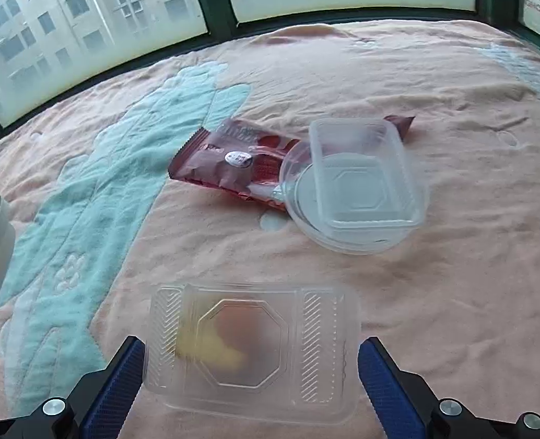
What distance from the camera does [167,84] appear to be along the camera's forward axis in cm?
44.2

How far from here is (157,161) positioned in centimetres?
28.8

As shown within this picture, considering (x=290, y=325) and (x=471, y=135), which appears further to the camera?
(x=471, y=135)

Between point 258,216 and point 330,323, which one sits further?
point 258,216

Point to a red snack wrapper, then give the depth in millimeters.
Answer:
(228, 157), 230 millimeters

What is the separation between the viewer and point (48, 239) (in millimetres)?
258

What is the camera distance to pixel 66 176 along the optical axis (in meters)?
0.329

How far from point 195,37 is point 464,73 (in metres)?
0.484

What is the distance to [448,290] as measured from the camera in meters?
0.156

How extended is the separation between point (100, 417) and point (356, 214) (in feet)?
0.551

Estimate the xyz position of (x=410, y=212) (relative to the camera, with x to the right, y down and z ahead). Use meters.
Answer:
(0.079, -0.005, 0.169)

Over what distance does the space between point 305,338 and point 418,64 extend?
0.389m

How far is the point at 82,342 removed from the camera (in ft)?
0.574

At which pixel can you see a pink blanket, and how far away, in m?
(484, 285), 0.152 m

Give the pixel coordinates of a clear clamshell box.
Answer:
[249,341]

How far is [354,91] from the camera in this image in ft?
1.048

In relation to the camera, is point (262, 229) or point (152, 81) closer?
point (262, 229)

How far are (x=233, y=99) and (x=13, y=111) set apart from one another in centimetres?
62.8

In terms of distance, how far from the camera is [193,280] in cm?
19.3

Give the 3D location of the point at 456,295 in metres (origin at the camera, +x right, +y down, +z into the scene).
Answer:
(0.103, 0.039, 0.153)
